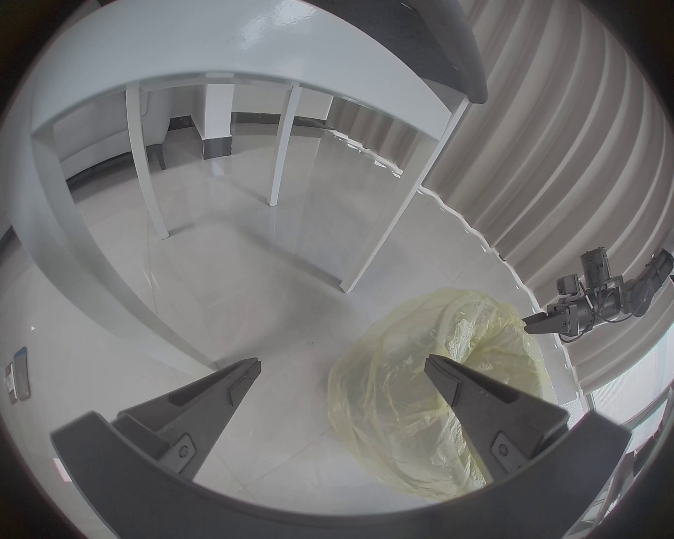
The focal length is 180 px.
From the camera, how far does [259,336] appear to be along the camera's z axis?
1.037ft

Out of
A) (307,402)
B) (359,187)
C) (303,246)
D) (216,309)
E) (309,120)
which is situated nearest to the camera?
(307,402)

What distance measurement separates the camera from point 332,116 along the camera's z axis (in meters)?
1.491

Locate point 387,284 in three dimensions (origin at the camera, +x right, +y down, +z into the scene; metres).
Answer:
(0.140, 0.038, 0.504)

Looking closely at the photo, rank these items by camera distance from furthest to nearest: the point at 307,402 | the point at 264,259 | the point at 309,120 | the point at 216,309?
the point at 309,120
the point at 264,259
the point at 216,309
the point at 307,402

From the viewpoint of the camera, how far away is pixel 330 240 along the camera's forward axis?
54.1cm

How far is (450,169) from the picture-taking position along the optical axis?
103.6cm

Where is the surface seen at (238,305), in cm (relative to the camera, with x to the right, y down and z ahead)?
(-19.9, 6.9, 33.7)

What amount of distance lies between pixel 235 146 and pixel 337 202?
2.295ft

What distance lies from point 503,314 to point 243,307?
44.8 cm

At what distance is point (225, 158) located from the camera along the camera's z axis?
2.237 feet

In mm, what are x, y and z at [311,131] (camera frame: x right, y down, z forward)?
(-238, -1274, 1405)

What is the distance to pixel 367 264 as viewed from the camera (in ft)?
1.216

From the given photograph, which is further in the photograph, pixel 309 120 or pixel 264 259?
pixel 309 120

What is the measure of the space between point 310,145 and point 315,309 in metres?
1.177

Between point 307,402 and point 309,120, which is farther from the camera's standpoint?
point 309,120

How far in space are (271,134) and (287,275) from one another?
1208 mm

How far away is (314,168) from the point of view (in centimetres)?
84.4

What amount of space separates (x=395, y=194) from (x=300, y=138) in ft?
4.297

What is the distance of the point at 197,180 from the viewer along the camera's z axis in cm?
53.0

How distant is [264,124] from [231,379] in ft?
6.056

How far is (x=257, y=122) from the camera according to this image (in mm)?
1185

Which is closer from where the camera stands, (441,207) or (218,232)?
(218,232)
